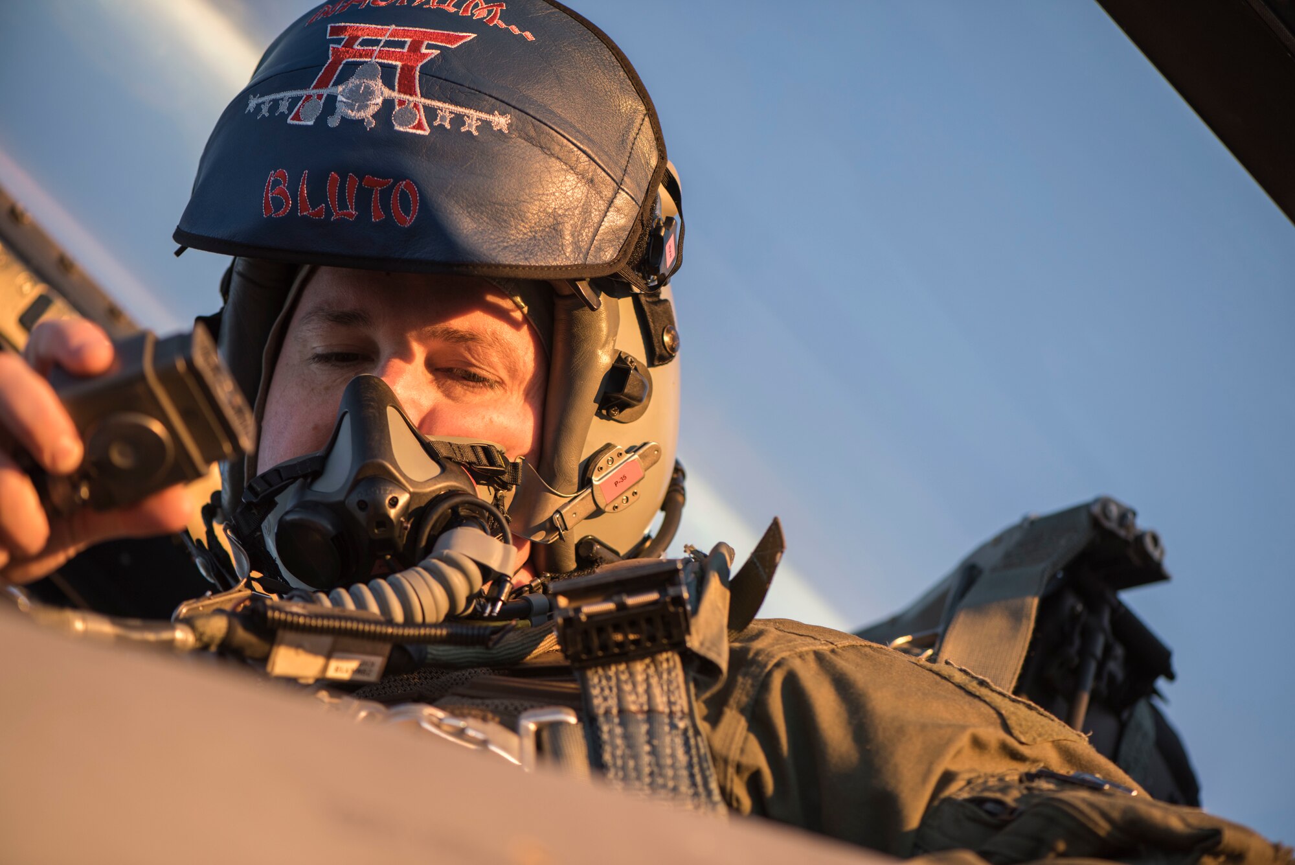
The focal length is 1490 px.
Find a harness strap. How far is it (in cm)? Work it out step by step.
Position in the image: (649, 668)
Opposite edges: (641, 560), (656, 795)
Span in pixels = √((656 − 641)² + (795 − 560)²) = 235 px
Real span ≈ 10.6 cm
Depth = focal length × real span / span in pixels = 1490 × 10.6 / 235 = 67.2 cm
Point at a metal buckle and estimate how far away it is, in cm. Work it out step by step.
Position in the image: (623, 613)
Opposite edges: (557, 631), (687, 595)
Span in pixels = √((687 − 557)² + (631 − 595)²) = 135 px
Real span ≈ 6.1 cm
Depth = focal length × real span / span in pixels = 1490 × 6.1 / 135 = 67.3 cm
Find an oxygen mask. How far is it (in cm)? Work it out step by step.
Position in the image: (384, 516)
Opposite edges: (245, 492), (511, 539)
Span in pixels = √((511 − 245)² + (539 − 492)²) = 270 px
Real span ≈ 14.6 cm
Depth = focal length × real span / span in pixels = 1490 × 14.6 / 270 = 80.6 cm
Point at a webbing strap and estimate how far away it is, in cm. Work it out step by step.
Position in the image: (649, 731)
Opposite edges: (606, 665), (700, 810)
Span in pixels = √((700 − 606)² + (810 − 665)²) = 173 px
Real span ≈ 7.4 cm
Depth = focal length × real span / span in pixels = 1490 × 7.4 / 173 = 63.7 cm
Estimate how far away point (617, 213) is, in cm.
92.2
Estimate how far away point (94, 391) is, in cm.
52.6
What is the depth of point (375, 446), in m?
0.813
